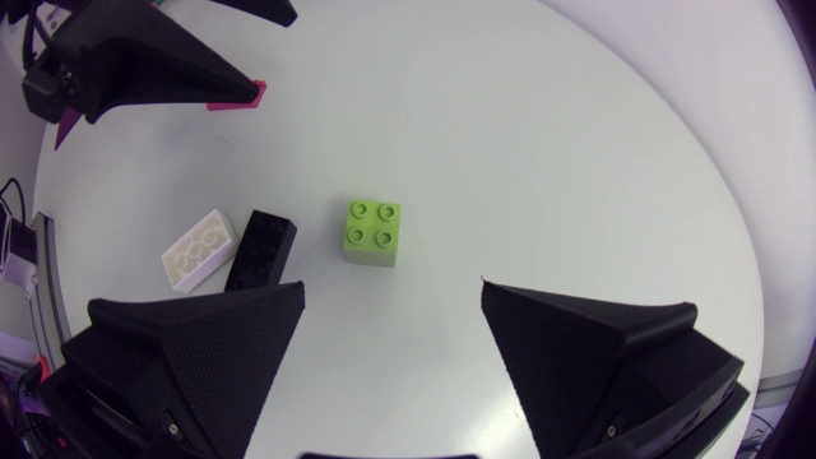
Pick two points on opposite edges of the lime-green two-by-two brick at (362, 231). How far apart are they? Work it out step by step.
Physical size: about 3.1 cm
Edges: (344, 229), (397, 236)
Apparent size = sqrt((397 - 344)^2 + (236 - 229)^2) = 53 px
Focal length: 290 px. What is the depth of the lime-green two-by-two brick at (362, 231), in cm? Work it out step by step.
Distance from the camera = focal length * physical size / apparent size = 290 * 3.1 / 53 = 17.0 cm
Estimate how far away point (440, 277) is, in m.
0.197
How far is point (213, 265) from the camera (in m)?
0.181
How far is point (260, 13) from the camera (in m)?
0.132
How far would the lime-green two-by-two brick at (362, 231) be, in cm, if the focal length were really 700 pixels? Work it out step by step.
Distance from the camera = focal length * physical size / apparent size = 700 * 3.1 / 53 = 40.9 cm
